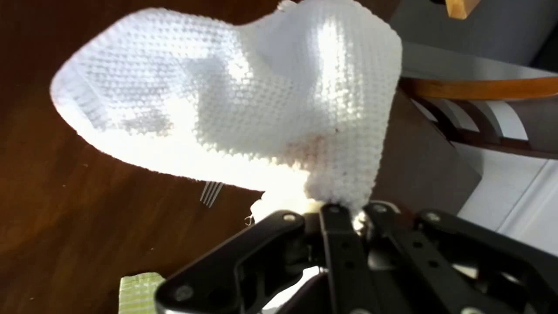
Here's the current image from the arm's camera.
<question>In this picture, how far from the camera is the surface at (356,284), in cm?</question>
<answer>Maybe 7.9 cm.</answer>
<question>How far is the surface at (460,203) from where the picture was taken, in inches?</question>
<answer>The depth is 38.7 in.</answer>
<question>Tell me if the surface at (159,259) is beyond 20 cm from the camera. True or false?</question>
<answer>True.</answer>
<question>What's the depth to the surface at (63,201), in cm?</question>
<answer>Estimated at 30.7 cm.</answer>
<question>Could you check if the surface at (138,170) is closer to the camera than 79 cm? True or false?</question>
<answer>True.</answer>
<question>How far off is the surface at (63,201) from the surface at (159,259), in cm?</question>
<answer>Looks like 14.1 cm.</answer>
